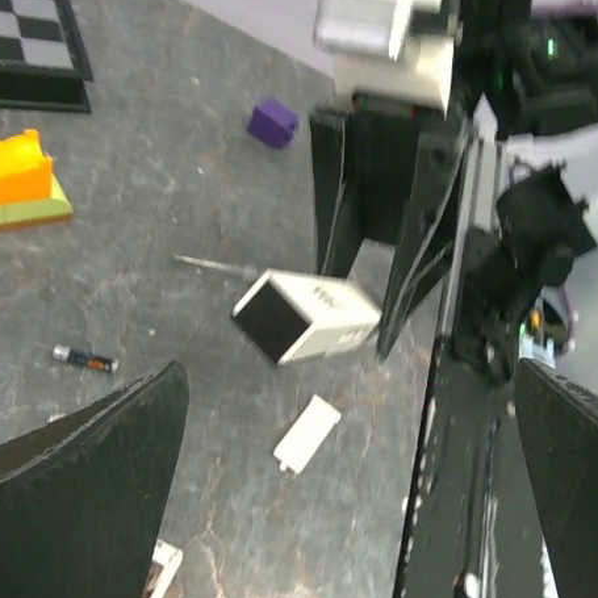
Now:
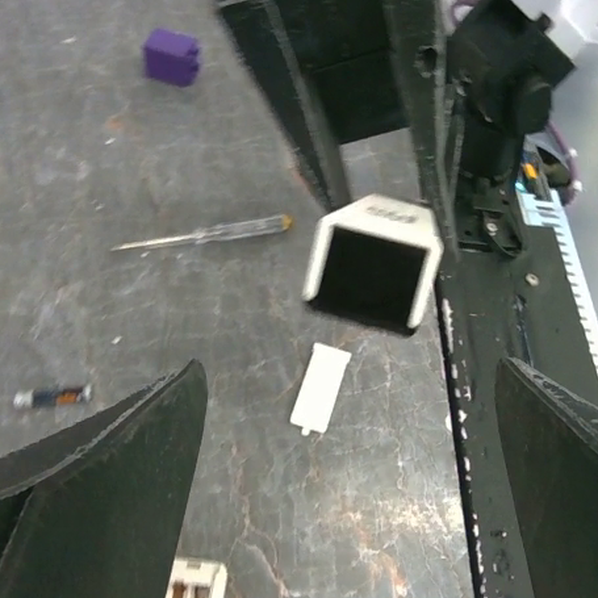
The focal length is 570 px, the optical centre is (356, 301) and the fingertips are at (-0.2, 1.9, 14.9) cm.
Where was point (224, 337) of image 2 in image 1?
[240, 362]
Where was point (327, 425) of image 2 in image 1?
[303, 468]
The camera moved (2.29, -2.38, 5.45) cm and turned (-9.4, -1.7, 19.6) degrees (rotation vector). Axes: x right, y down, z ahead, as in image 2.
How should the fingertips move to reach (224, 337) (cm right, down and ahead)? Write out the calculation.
Match in image 1: (240, 362)
Lens distortion: small
Without the rotation = (240, 362) rotated by (9.4, 1.7, -19.6) degrees = (269, 302)
Parallax in x = 269 - 224 = 45 px
Pixels from centre = 269 - 356 = -87 px
Depth = (focal length × move right - pixels from centre × move ahead) / parallax = (570 × 2.29 - (-87) × 5.45) / 45 = (1305.3 - (-474.15)) / 45 = 1779.45 / 45 = 39.5 cm
Right of the camera = (x - centre x) × depth / focal length = (224 - 356) × 39.5 / 570 = -9.1 cm
Down from the camera = (y - centre y) × depth / focal length = (337 - 301) × 39.5 / 570 = 2.5 cm
Offset = (right, down, depth) - fingertips = (-9.1, 2.5, 39.5) - (-0.2, 1.9, 14.9) = (-8.9, 0.6, 24.6) cm
Would the fingertips close on that exact spot? no
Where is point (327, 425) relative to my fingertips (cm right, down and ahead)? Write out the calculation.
Match in image 1: (303, 468)
Lens distortion: small
Without the rotation = (303, 468) rotated by (9.4, 1.7, -19.6) degrees = (363, 377)
Parallax in y = 377 - 425 = -48 px
Pixels from centre = 377 - 301 = 76 px
Depth = (focal length × move down - pixels from centre × move ahead) / parallax = (570 × (-2.38) - 76 × 5.45) / (-48) = (-1356.6 - 414.2) / (-48) = -1770.8 / (-48) = 36.9 cm
Right of the camera = (x - centre x) × depth / focal length = (327 - 356) × 36.9 / 570 = -1.9 cm
Down from the camera = (y - centre y) × depth / focal length = (425 - 301) × 36.9 / 570 = 8.0 cm
Offset = (right, down, depth) - fingertips = (-1.9, 8.0, 36.9) - (-0.2, 1.9, 14.9) = (-1.7, 6.1, 22.0) cm
Would the fingertips close on that exact spot? no
